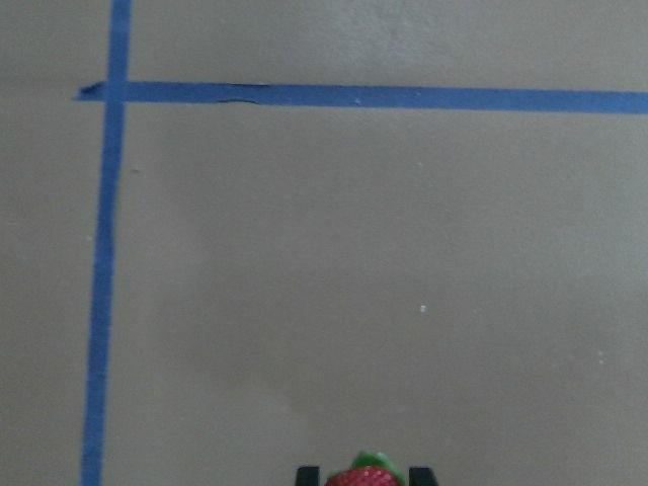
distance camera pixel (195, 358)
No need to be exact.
21cm
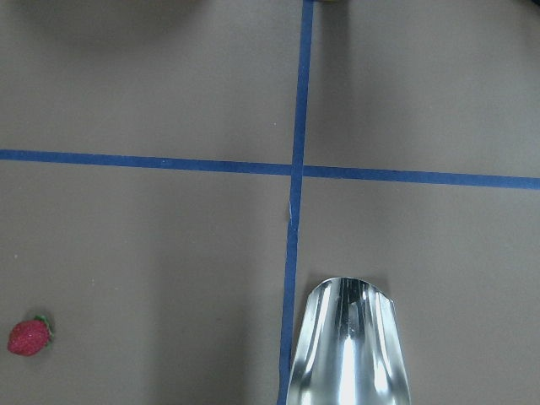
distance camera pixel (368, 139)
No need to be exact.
35cm
